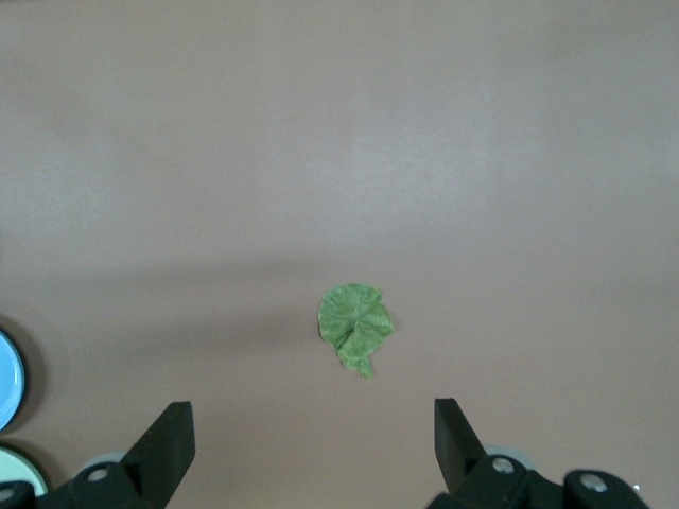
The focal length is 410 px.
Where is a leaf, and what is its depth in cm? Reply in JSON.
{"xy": [354, 320], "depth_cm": 60.6}
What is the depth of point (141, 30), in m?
0.562
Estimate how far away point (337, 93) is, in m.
0.576
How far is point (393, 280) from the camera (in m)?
0.607
